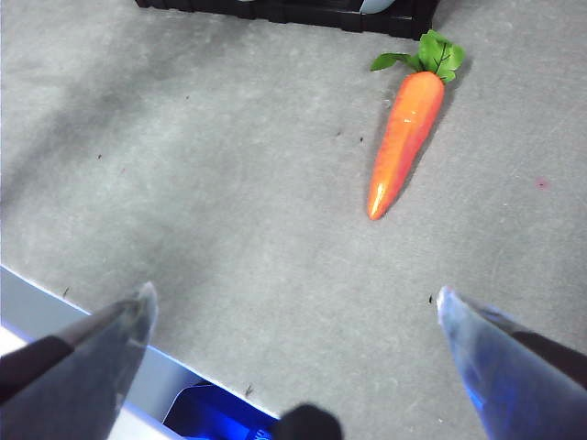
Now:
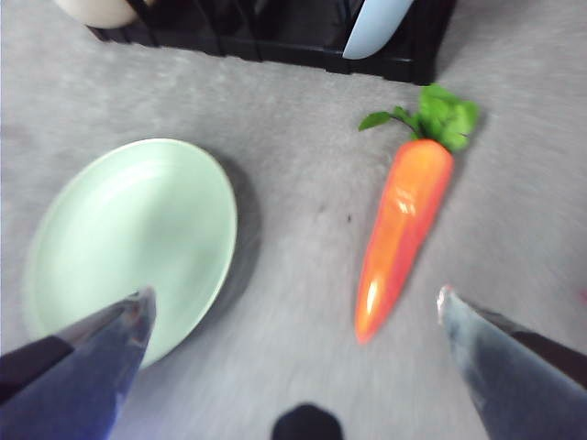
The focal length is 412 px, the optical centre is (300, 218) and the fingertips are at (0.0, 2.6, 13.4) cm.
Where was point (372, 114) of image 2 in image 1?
[381, 55]
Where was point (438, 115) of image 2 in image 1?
[434, 56]
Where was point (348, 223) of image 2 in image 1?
[360, 142]
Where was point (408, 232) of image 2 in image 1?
[410, 138]
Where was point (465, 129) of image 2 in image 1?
[455, 66]
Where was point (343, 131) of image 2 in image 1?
[356, 75]
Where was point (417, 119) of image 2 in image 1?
[418, 58]
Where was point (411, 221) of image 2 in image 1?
[412, 131]
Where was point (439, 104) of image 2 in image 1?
[435, 48]
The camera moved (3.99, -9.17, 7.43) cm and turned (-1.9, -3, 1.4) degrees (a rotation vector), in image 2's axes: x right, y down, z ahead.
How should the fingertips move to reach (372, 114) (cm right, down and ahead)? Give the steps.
Same point in image 1: (381, 55)
Lens distortion: small
Corrected for the turn = (381, 55) rotated by (1.9, 3, -1.4) degrees = (401, 35)
Shift in y = 35 − 114 = -79 px
Pixels from centre = 35 − 218 = -183 px
Depth = (focal length × move down − pixels from centre × move ahead) ÷ shift = (412 × (-9.17) − (-183) × 7.43) ÷ (-79) = (-3778.04 − (-1359.69)) ÷ (-79) = -2418.35 ÷ (-79) = 30.6 cm
Right of the camera = (x − centre x) × depth ÷ focal length = (372 − 300) × 30.6 ÷ 412 = 5.3 cm
Down from the camera = (y − centre y) × depth ÷ focal length = (114 − 218) × 30.6 ÷ 412 = -7.7 cm
Offset = (right, down, depth) − fingertips = (5.3, -7.7, 30.6) − (0.0, 2.6, 13.4) = (5.3, -10.3, 17.2) cm
Between the fingers? no
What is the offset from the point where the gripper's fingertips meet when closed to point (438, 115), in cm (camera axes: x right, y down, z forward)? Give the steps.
Same point in image 1: (434, 56)
Lens distortion: small
Corrected for the turn = (434, 56) rotated by (1.9, 3, -1.4) degrees = (456, 33)
Shift in y = 33 − 115 = -82 px
Pixels from centre = 33 − 218 = -185 px
Depth = (focal length × move down − pixels from centre × move ahead) ÷ shift = (412 × (-9.17) − (-185) × 7.43) ÷ (-82) = (-3778.04 − (-1374.55)) ÷ (-82) = -2403.49 ÷ (-82) = 29.3 cm
Right of the camera = (x − centre x) × depth ÷ focal length = (438 − 300) × 29.3 ÷ 412 = 9.8 cm
Down from the camera = (y − centre y) × depth ÷ focal length = (115 − 218) × 29.3 ÷ 412 = -7.3 cm
Offset = (right, down, depth) − fingertips = (9.8, -7.3, 29.3) − (0.0, 2.6, 13.4) = (9.8, -9.9, 15.9) cm
Between the fingers? no
